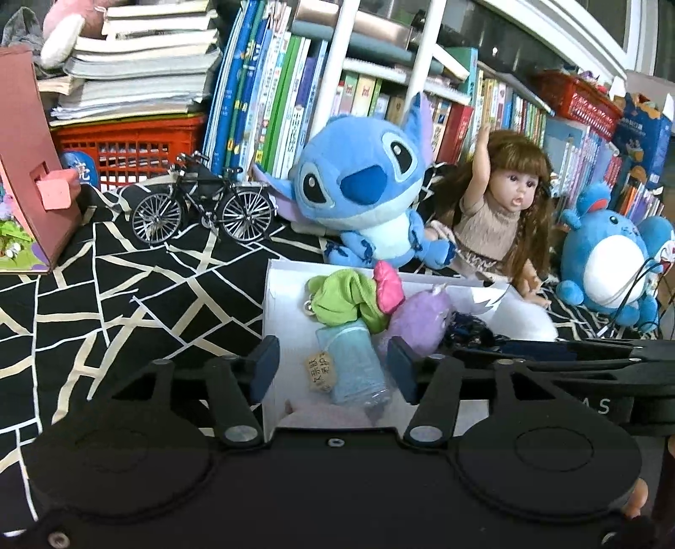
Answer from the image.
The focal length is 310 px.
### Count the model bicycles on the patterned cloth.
One bicycle

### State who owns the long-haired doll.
Can't tell from the photo

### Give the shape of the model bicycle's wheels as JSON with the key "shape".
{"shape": "round"}

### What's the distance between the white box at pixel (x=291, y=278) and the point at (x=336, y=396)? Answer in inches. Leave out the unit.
5.3

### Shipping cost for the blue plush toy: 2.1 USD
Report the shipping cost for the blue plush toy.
2.1 USD

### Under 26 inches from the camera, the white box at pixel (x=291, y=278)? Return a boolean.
true

